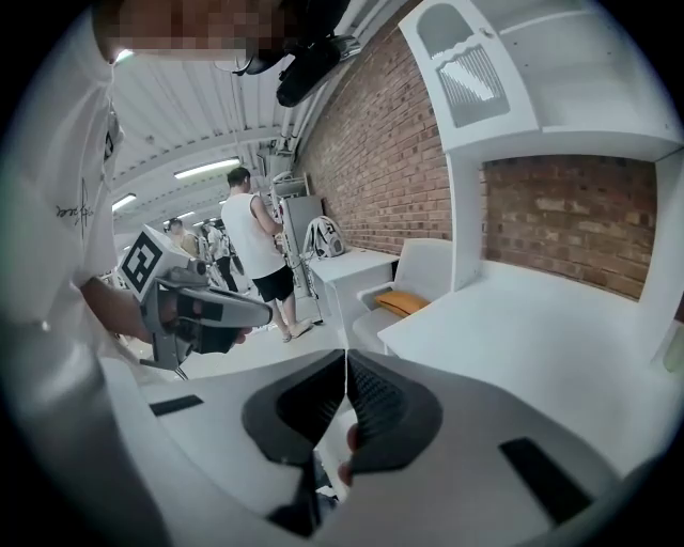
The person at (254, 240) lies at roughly 46 inches from the camera.
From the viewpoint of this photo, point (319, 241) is 58 inches away.
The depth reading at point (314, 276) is 65 inches.
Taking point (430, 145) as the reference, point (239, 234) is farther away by 18 inches.
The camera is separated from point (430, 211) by 33 inches.
